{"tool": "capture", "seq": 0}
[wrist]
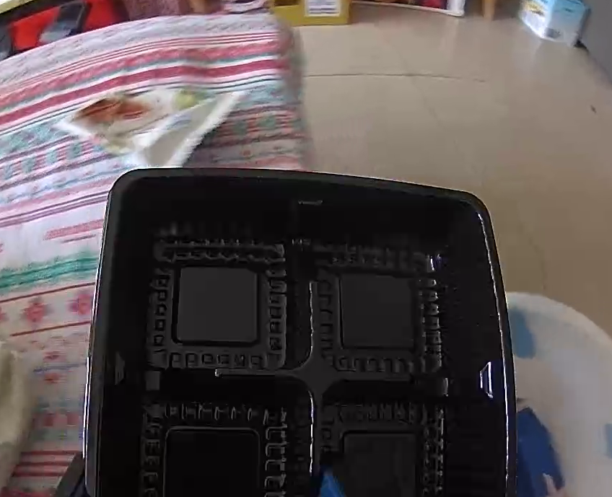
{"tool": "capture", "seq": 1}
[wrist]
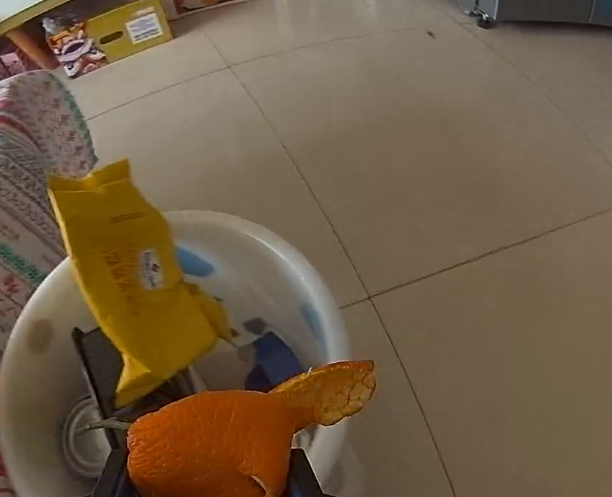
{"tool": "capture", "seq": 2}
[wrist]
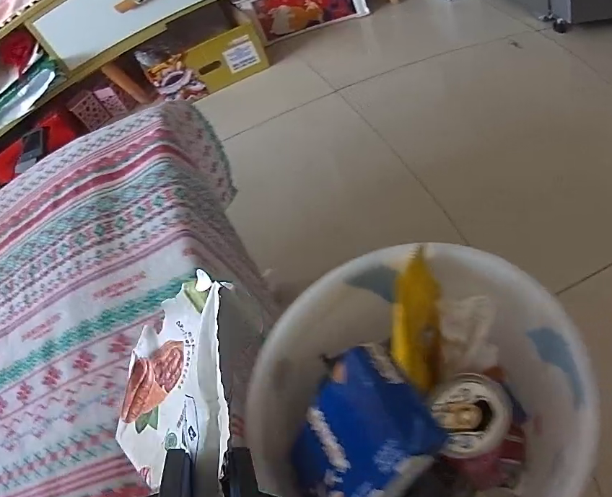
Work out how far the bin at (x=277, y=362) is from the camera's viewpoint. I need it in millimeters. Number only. 238
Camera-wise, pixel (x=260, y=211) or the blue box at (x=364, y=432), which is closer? blue box at (x=364, y=432)
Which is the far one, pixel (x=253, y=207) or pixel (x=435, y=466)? pixel (x=253, y=207)
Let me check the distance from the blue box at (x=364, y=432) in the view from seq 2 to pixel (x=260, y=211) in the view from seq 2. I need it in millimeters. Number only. 590
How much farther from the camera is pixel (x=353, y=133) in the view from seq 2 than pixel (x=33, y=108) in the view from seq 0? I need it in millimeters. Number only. 524
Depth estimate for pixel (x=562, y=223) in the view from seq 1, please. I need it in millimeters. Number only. 622
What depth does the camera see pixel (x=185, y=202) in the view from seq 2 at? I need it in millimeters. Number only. 330
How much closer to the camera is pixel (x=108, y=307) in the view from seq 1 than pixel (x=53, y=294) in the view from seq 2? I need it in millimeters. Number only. 101
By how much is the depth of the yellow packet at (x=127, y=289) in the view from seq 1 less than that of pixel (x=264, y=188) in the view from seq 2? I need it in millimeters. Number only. 570
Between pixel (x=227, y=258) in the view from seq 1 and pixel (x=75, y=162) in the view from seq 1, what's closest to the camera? pixel (x=227, y=258) in the view from seq 1
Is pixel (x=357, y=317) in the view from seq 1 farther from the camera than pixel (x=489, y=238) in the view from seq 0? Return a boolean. True
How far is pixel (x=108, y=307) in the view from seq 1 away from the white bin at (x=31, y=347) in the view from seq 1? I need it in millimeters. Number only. 68
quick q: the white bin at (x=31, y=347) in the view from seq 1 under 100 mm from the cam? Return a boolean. False
